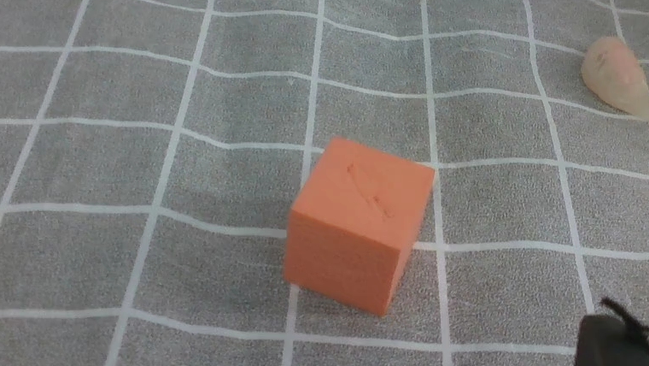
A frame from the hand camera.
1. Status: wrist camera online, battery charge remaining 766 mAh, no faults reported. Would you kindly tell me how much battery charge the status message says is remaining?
The status message says 766 mAh of battery charge is remaining.
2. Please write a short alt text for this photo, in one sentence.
An orange block sits on a grey cloth with a white grid pattern, with a small pinkish object off to one side.
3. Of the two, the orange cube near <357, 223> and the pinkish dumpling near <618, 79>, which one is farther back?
The pinkish dumpling
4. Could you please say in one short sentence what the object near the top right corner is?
It is a small, rounded, pale pinkish object that looks a bit like a dumpling.
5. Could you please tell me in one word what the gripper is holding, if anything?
Nothing
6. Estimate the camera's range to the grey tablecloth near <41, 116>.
28.1 centimetres
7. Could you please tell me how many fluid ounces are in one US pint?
There are 16 US fluid ounces in one US pint.
